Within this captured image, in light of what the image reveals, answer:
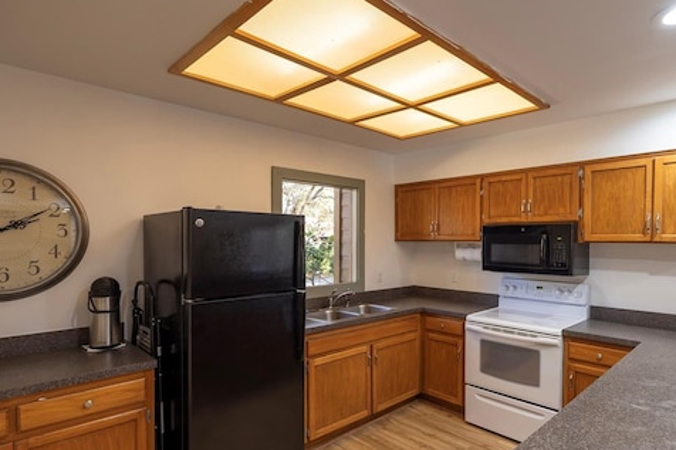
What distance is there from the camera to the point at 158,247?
241 cm

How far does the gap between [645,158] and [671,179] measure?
22cm

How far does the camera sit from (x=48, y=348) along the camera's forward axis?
2.33 meters

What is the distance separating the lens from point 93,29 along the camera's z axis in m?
1.90

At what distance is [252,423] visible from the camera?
7.43 ft

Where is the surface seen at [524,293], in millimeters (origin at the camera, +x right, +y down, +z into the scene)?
(1648, 602, 3197)

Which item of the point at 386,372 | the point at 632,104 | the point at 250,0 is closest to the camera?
the point at 250,0

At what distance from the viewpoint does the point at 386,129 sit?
10.8ft

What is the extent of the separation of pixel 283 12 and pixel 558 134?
2.35 metres

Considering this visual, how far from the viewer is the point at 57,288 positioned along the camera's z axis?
2.39 m

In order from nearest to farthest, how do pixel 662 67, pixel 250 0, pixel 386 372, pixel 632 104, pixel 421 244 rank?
pixel 250 0, pixel 662 67, pixel 632 104, pixel 386 372, pixel 421 244

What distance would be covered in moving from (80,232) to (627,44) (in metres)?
3.05

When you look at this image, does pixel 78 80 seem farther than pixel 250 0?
Yes

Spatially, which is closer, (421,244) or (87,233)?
(87,233)

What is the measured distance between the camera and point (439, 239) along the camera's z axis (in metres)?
3.69

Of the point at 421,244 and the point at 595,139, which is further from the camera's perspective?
the point at 421,244

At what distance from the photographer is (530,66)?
6.52 feet

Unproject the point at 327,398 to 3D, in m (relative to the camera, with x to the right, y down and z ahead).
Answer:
(-0.07, 1.29, 2.82)

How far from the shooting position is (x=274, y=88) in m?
2.46

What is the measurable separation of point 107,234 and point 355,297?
2.06m

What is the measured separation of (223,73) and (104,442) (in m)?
2.00

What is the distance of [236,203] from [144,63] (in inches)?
44.4

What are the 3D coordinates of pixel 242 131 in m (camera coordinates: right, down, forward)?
(-0.71, -0.70, 3.11)
